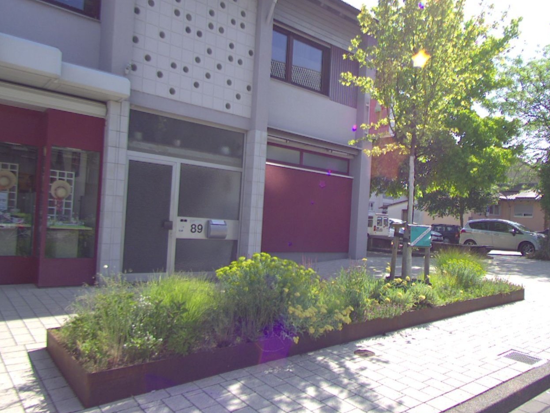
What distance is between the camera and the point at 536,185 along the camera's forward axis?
15.1 metres

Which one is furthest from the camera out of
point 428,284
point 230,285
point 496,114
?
point 496,114

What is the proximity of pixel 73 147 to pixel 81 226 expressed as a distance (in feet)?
3.70

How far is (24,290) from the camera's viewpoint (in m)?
6.38

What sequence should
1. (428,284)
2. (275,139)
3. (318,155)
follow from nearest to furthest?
1. (428,284)
2. (275,139)
3. (318,155)

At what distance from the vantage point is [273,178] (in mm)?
9926

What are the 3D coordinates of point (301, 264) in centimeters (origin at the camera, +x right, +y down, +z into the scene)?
(63, 129, 1009)

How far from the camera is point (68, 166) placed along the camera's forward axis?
22.0ft

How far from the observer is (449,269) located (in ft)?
21.3

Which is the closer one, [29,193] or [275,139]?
[29,193]

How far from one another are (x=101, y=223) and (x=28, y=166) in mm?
1393

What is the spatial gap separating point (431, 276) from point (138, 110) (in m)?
5.51

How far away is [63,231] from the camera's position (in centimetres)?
667

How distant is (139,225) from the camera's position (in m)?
7.51

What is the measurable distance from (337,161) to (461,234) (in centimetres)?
1128

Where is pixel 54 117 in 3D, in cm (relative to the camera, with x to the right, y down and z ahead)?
(-326, -126, 672)

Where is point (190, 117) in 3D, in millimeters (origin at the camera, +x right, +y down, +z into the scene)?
(-1535, -1552, 8107)

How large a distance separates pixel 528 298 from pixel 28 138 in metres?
8.29

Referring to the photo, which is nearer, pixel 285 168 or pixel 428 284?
pixel 428 284

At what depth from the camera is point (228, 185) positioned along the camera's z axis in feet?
27.4

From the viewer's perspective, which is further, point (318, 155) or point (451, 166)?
point (451, 166)

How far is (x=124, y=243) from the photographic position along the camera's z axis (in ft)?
24.3

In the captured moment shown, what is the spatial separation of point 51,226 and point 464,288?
624cm
